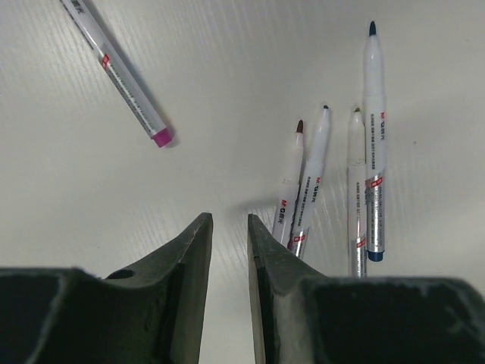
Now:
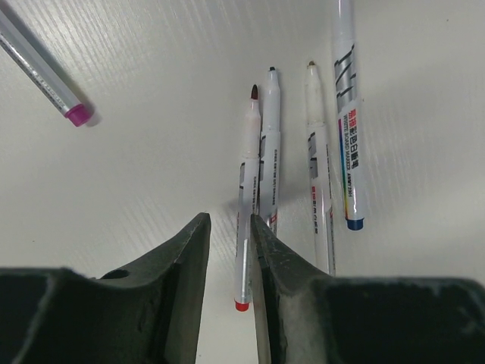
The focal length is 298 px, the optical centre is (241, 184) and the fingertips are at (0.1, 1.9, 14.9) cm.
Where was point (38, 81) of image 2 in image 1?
[134, 106]
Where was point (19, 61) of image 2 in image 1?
[121, 89]
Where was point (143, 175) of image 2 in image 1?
[206, 193]
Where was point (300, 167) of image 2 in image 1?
[338, 198]
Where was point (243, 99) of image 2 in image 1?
[295, 132]
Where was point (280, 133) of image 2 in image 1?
[323, 165]
